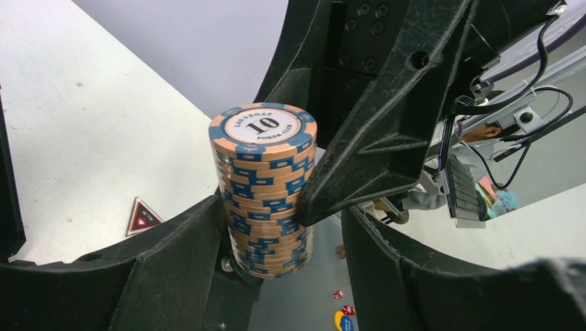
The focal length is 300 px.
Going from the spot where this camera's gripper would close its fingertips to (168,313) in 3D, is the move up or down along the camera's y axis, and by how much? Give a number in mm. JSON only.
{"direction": "down", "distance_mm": 26}

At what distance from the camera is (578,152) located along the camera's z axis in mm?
2075

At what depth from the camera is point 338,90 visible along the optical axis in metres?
0.175

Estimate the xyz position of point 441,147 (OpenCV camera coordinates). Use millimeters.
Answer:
(242, -35, 481)

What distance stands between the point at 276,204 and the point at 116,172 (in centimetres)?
48.8

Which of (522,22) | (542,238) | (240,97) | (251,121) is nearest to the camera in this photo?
(251,121)

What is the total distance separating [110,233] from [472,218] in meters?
0.780

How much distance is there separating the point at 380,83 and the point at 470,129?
613mm

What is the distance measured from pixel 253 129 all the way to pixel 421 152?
0.292 ft

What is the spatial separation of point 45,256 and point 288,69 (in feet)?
1.365

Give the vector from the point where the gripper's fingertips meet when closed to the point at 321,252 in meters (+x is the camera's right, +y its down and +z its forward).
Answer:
(0.089, 0.212, 0.678)

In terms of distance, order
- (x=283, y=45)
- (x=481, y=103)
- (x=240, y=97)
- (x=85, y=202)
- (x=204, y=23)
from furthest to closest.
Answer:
1. (x=240, y=97)
2. (x=204, y=23)
3. (x=85, y=202)
4. (x=481, y=103)
5. (x=283, y=45)

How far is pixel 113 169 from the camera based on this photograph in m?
0.501

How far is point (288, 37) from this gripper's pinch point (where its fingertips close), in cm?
8.7

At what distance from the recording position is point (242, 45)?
0.681 meters

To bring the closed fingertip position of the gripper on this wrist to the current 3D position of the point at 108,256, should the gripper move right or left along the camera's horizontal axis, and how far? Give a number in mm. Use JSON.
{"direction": "left", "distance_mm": 40}

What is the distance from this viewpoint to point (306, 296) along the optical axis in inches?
27.26

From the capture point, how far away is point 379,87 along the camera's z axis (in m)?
0.123

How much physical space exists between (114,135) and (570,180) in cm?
277.2

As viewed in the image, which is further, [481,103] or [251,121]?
[481,103]

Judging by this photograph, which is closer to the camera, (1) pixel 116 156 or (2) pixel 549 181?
(1) pixel 116 156

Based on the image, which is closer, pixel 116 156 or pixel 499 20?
pixel 499 20

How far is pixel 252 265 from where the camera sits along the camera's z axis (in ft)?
0.431

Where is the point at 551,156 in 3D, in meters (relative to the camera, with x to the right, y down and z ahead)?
(1.899, -0.091, 2.158)

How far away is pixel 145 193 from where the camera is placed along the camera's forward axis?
52.3 centimetres

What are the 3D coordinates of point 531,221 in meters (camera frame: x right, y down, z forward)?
(1.750, 0.382, 2.149)

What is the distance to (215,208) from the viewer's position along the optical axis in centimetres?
13.6
